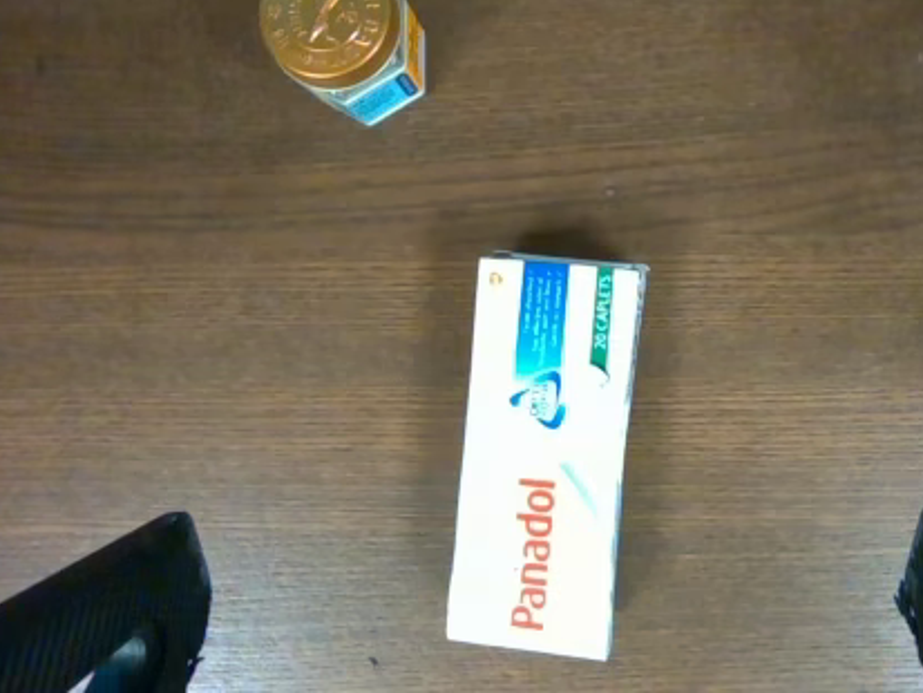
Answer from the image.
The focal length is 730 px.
The gap from the gripper tips to the gold lid seen at (329, 12) is around 6.8 inches.
Along the gripper's pointing direction, the white-and-blue Panadol box seen at (557, 305) lies ahead of the fingertips by 5.0 inches.
